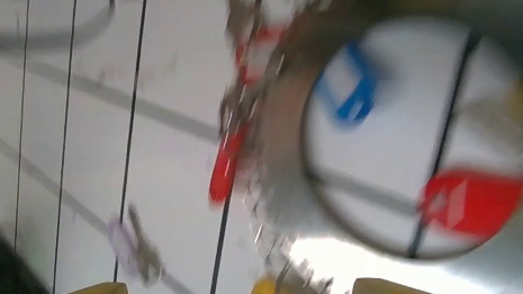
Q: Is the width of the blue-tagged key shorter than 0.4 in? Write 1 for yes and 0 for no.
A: 0
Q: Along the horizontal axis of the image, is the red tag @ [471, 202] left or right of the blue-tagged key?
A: right
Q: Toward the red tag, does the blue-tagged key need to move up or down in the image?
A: down
